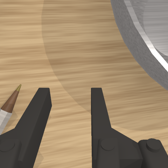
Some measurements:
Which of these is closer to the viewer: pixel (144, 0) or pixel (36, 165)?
Pixel (36, 165)
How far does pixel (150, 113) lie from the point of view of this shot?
158 mm
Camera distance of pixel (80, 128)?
146 mm
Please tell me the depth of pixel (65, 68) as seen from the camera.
150 mm
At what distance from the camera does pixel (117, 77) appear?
157 mm
